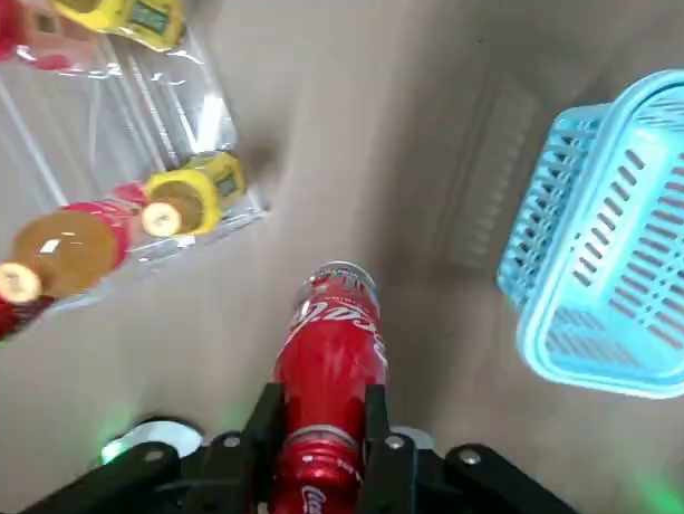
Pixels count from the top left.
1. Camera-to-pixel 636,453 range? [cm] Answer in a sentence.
The depth is 74.3cm.
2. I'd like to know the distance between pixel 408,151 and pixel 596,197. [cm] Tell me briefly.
Around 23.1cm, point to point.
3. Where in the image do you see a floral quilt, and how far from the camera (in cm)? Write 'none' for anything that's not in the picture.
none
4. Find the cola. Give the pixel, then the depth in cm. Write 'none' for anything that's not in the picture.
329,360, 15.2cm
